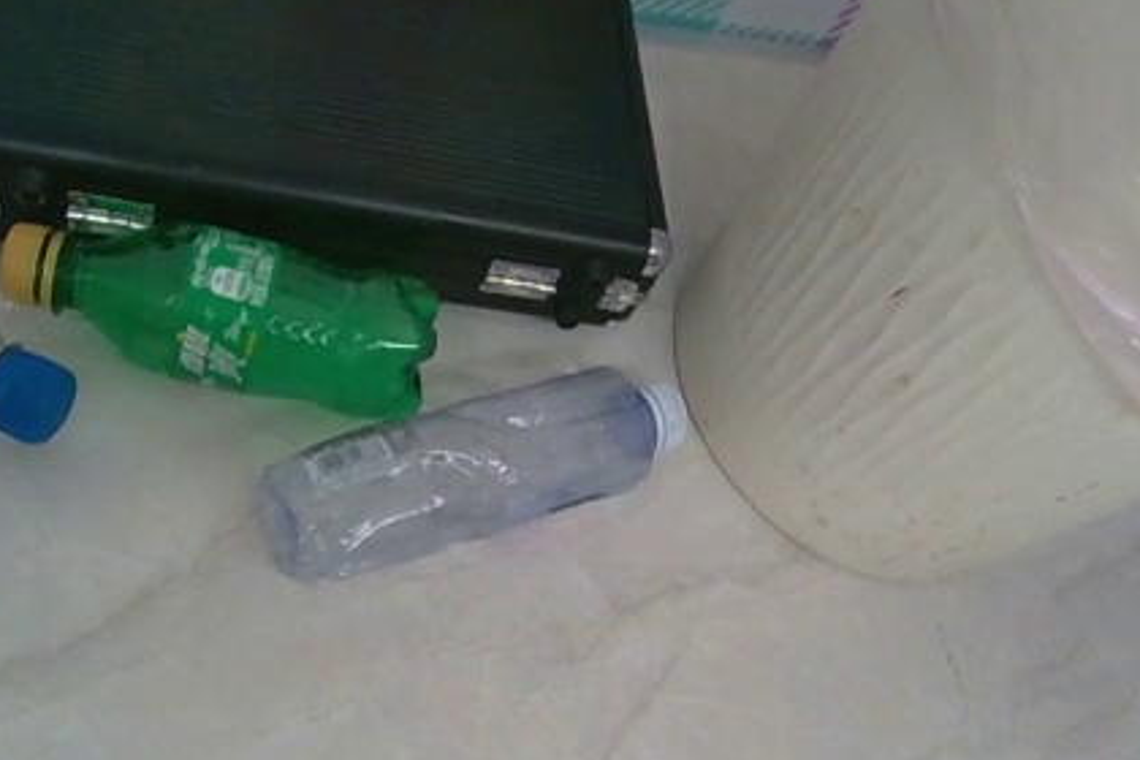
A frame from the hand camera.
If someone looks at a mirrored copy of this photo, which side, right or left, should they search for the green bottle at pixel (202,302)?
Right
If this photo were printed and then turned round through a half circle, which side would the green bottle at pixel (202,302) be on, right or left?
Right
